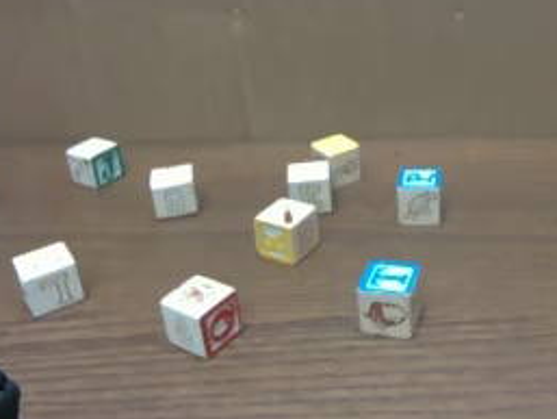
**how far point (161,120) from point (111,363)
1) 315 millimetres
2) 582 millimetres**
1

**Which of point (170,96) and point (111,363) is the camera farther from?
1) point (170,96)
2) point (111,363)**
1

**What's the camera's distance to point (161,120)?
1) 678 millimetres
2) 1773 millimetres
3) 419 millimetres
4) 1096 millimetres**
1

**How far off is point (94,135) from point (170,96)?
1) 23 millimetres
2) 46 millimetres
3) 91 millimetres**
3

